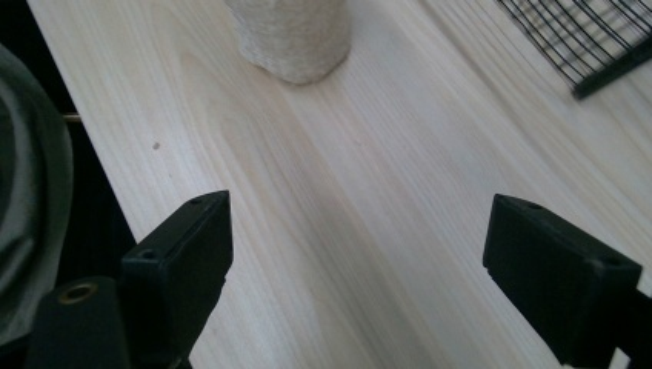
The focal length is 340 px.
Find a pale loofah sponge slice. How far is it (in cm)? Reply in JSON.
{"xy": [292, 31], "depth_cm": 14.7}
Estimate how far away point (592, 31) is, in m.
0.19
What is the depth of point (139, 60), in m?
0.20
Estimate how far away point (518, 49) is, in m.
0.19
